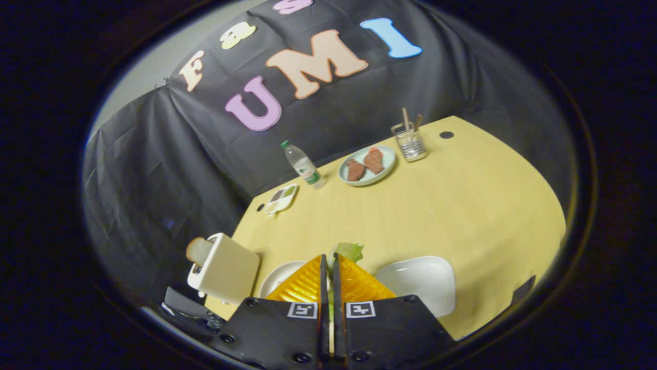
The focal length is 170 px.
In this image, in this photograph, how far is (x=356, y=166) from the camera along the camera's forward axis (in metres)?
0.610

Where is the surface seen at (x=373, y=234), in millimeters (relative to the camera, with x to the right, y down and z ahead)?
(97, 114, 378)

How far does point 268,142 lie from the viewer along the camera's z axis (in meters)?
0.856

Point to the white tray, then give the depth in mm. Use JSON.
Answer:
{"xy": [421, 282], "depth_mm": 222}

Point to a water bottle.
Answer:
(304,166)

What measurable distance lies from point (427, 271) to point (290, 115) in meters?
0.878

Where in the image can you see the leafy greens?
(347,251)

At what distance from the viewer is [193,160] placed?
0.798m

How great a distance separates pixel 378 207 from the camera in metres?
0.438

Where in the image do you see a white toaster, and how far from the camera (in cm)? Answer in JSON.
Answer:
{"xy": [226, 270], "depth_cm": 33.8}

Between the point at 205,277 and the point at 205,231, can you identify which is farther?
the point at 205,231

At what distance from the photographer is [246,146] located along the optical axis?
872 mm

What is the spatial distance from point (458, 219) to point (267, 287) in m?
0.481

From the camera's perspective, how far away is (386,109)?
2.226ft

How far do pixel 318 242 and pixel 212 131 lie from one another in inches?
39.26

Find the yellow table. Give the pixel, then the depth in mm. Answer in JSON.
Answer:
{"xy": [452, 205], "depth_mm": 313}

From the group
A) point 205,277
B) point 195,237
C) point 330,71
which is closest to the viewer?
point 205,277

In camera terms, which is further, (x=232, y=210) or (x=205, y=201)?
(x=232, y=210)

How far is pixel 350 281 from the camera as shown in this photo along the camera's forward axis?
10.0 cm

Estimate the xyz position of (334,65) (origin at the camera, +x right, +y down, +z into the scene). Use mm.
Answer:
(7, -653, 550)

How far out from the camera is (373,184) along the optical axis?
0.523m

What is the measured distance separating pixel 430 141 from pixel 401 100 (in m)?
0.296

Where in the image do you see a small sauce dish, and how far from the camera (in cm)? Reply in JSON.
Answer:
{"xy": [281, 199], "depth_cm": 72.9}
